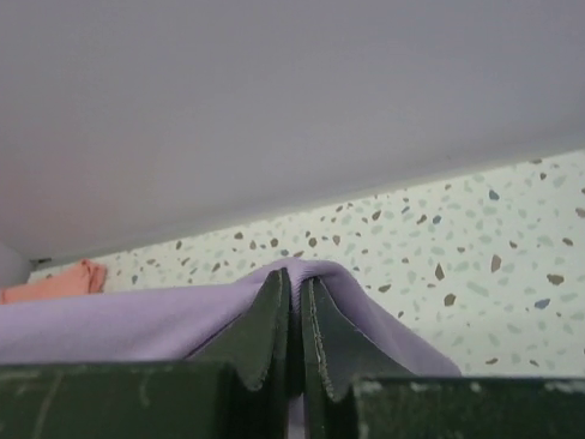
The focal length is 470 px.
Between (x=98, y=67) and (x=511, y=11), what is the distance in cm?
54.0

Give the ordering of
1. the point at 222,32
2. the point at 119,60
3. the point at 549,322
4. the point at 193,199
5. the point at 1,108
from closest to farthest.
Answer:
the point at 549,322, the point at 222,32, the point at 119,60, the point at 1,108, the point at 193,199

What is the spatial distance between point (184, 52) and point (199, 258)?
36.6 cm

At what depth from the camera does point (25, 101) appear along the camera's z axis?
27.67 inches

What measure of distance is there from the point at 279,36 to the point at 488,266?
16.05 inches

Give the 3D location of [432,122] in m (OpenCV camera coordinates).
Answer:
(0.207, -0.143, 0.698)

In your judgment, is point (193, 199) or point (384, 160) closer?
point (384, 160)

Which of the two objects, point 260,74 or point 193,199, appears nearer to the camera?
point 260,74

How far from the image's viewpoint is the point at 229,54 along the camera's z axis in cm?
62.7

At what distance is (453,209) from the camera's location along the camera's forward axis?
70.2 centimetres

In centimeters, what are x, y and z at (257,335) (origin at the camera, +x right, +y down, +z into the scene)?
(-0.7, 2.2, 9.1)

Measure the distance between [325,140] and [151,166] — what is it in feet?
0.971

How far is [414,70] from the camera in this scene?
0.632 metres

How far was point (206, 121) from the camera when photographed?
71.6 centimetres

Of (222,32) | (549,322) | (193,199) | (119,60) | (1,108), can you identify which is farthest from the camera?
(193,199)

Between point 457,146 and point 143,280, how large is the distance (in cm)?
59.3

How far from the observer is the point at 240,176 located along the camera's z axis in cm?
80.5

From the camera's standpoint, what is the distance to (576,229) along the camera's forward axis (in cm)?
60.9

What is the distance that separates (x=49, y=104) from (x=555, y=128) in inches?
29.79

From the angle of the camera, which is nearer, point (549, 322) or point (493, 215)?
point (549, 322)

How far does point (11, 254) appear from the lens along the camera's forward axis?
1.028 m

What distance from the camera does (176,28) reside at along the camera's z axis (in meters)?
0.602

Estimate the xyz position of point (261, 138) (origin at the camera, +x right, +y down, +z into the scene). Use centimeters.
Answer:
(-4.7, -12.6, 73.7)
